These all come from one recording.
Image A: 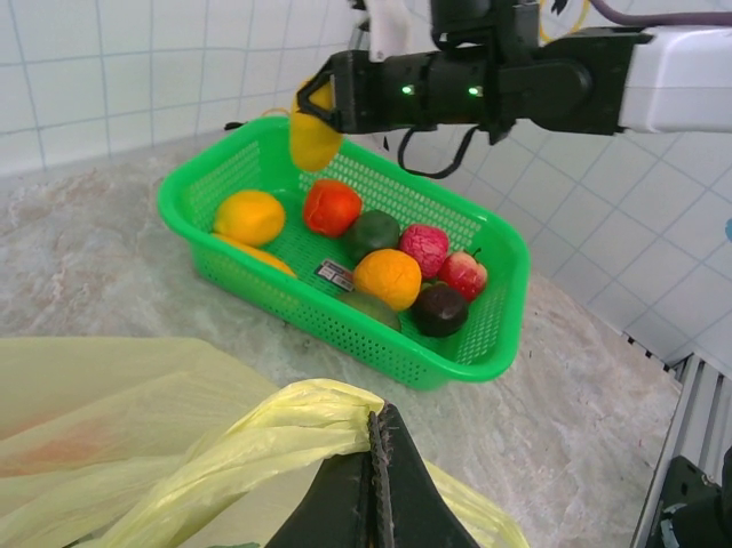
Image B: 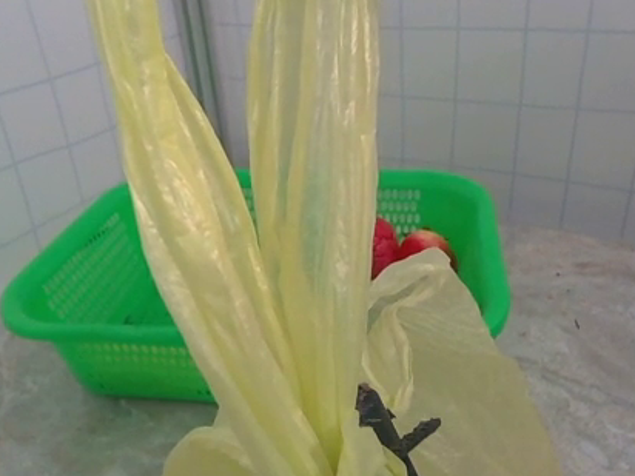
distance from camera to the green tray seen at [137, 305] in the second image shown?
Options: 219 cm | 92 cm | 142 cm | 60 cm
60 cm
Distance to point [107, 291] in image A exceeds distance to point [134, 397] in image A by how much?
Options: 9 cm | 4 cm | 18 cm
9 cm
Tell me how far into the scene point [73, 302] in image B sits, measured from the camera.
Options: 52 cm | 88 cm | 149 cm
52 cm
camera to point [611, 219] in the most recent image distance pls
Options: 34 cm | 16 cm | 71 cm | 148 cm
71 cm
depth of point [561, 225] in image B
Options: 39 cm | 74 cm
74 cm
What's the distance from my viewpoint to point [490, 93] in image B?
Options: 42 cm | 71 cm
71 cm
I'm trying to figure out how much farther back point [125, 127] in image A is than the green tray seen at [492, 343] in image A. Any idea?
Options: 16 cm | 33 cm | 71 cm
16 cm
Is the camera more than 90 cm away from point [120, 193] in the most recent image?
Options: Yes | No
No
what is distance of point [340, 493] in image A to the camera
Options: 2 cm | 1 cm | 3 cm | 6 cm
6 cm
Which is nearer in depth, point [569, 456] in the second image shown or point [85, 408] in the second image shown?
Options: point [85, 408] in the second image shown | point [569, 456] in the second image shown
point [569, 456] in the second image shown
